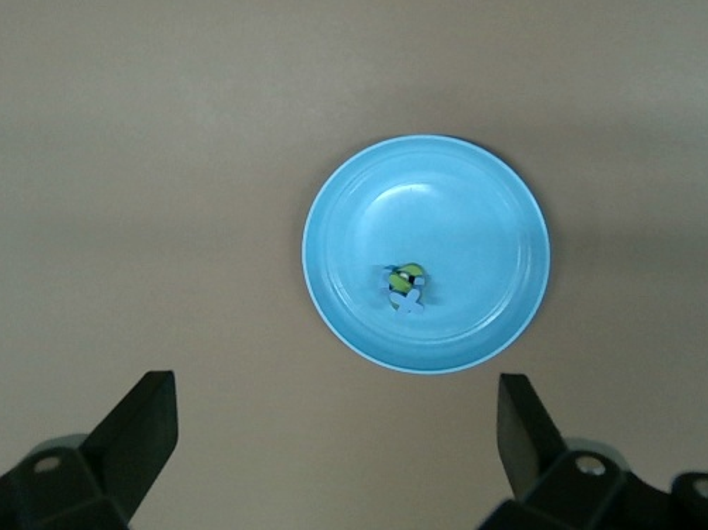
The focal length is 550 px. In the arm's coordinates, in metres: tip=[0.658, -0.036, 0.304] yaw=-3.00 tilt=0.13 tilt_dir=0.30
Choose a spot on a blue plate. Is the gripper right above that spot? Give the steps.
Blue plate: at (433, 202)
Spot straight below the gripper: (407, 230)
Offset right in the picture ≈ 0.023 m
Offset up in the picture ≈ 0.024 m
Picture right, in the arm's axes = (cos(yaw), sin(yaw)) = (cos(-3.00), sin(-3.00)) = (-0.990, -0.141)
Picture up, in the arm's axes = (-sin(yaw), cos(yaw)) = (0.141, -0.990)
Move = offset right × picture right + offset up × picture up = 0.023 × (-0.990, -0.141) + 0.024 × (0.141, -0.990) = (-0.019, -0.027) m
New position = tip + move = (0.658, -0.036) + (-0.019, -0.027) = (0.639, -0.063) m
Distance to move = √((-0.019)² + (-0.027)²) = 0.033 m
Lined up (within 0.02 m)? 0.033 ≥ 0.02, so no
